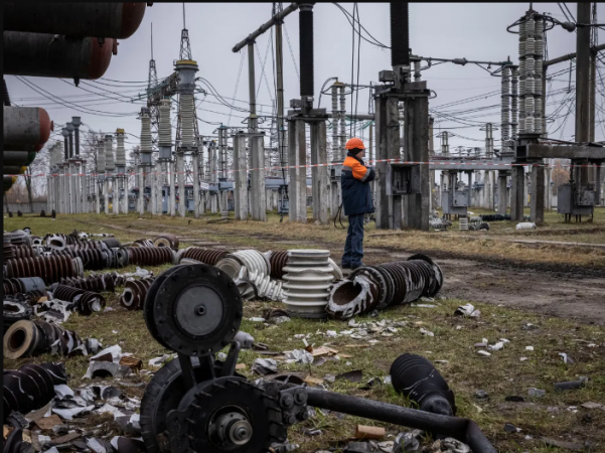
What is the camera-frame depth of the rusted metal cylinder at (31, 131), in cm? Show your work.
Edge pixels: (3, 126), (52, 126)
Real size parallel to the image plane ≈ 28.2 cm
Apparent size = 52 - 3 = 49 px
Focal length ≈ 640 px
Depth = focal length * real size / apparent size = 640 * 28.2 / 49 = 368.3 cm
